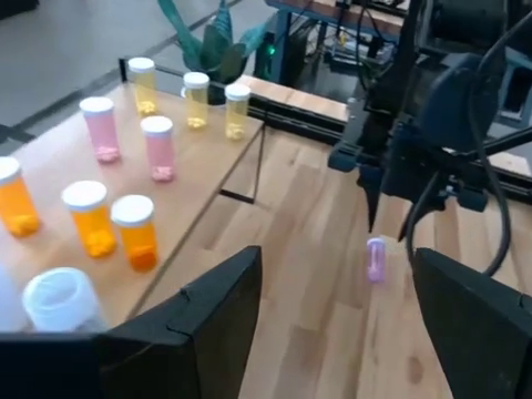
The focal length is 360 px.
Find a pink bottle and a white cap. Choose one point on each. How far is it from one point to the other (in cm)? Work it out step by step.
Pink bottle: at (96, 105), depth ≈ 33.2 cm
White cap: at (131, 210), depth ≈ 25.0 cm
Difference in the image plane ≈ 12.1 cm
Depth difference = 33.2 - 25.0 = 8.2 cm
Total distance = √(difference in the image plane² + depth difference²) = √(12.1² + 8.2²) = 14.6 cm
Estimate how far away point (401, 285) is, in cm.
50.8
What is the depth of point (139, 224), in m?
0.249
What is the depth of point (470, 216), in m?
0.645
